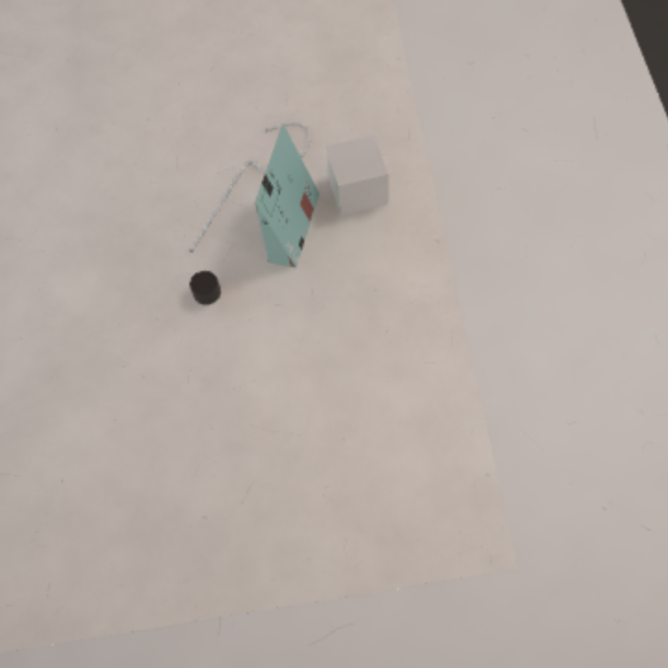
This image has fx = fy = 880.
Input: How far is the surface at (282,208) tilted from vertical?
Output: ~15°
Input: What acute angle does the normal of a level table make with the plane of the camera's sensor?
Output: ~63°
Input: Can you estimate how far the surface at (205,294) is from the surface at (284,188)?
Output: ~4 in
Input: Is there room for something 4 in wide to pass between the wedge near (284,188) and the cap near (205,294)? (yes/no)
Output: no
